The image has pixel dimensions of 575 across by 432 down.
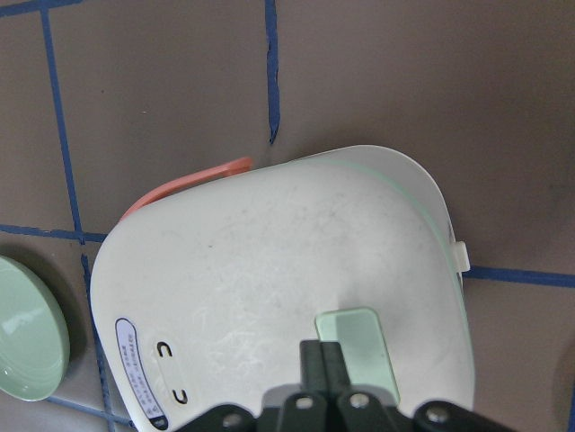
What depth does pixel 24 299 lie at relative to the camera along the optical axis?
521mm

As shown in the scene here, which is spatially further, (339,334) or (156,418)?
(156,418)

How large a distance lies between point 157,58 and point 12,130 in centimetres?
21.8

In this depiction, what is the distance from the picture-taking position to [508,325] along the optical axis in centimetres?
32.0

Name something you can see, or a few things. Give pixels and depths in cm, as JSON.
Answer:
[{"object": "button", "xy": [359, 347], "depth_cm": 16.2}]

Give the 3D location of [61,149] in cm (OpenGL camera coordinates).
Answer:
(-24.7, 6.8, -44.3)

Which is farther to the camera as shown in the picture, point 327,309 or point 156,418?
point 156,418

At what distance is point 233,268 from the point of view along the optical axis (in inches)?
6.83

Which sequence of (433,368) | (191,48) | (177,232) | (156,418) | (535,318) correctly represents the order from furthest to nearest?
(191,48)
(535,318)
(156,418)
(177,232)
(433,368)

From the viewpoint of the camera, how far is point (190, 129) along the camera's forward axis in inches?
14.95

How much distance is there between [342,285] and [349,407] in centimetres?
5.4

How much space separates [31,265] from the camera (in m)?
0.51

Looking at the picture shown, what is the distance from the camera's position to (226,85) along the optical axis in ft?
1.17

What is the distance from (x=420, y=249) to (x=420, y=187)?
87 millimetres

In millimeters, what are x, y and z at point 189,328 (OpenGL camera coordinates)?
(-47, -52, -188)

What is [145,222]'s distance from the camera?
0.636ft

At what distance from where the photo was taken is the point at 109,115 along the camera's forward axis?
41.0 centimetres

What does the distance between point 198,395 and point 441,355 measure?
0.11 metres
